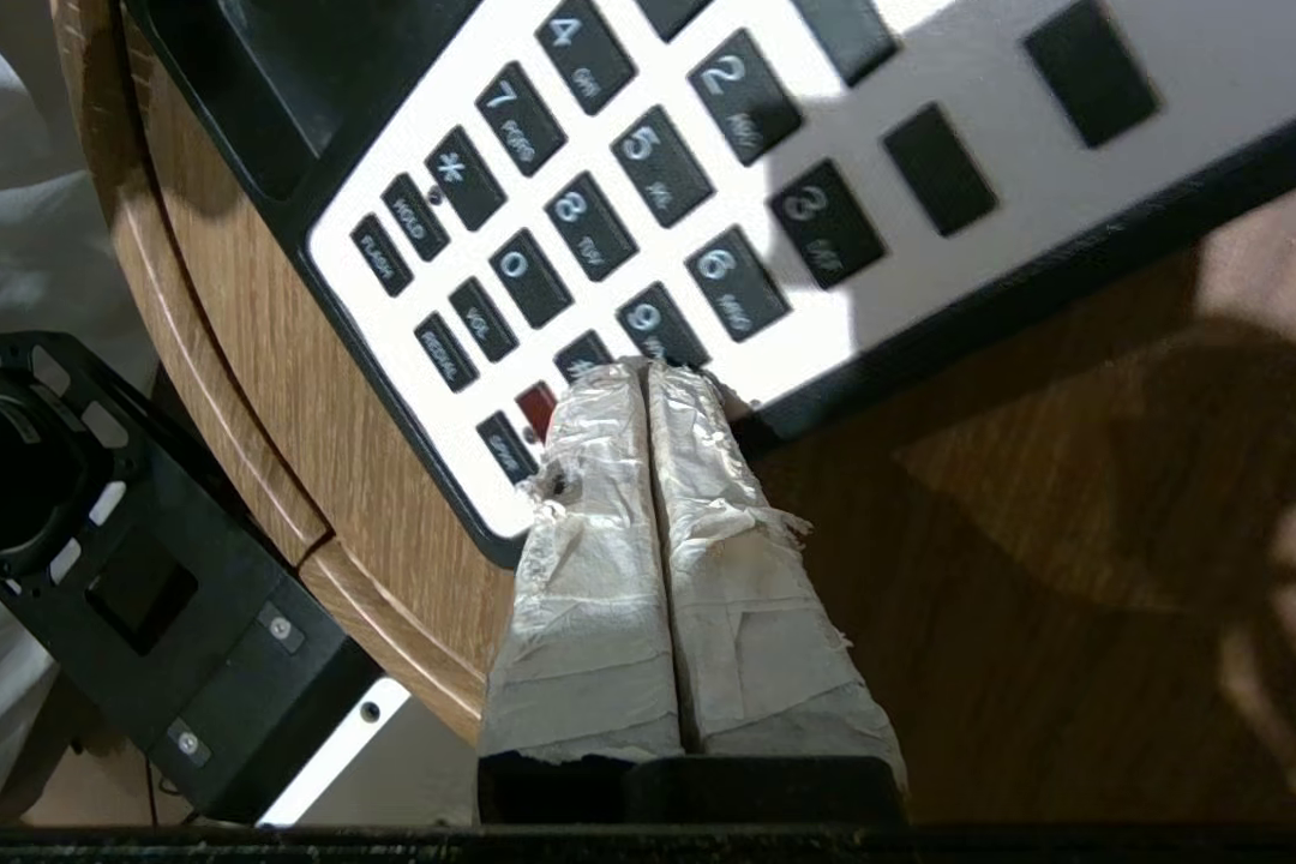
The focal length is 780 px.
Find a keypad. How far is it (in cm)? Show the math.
Pixel: (653, 157)
Endpoints: (634, 124), (689, 212)
Span in the image = √((689 - 634)² + (212 - 124)²) = 104 px
Real span ≈ 1.4 cm
Distance = focal length × real span / span in the image = 780 × 1.4 / 104 = 10.5 cm
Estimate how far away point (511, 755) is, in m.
0.071
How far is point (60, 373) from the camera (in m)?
0.432
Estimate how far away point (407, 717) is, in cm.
38.5
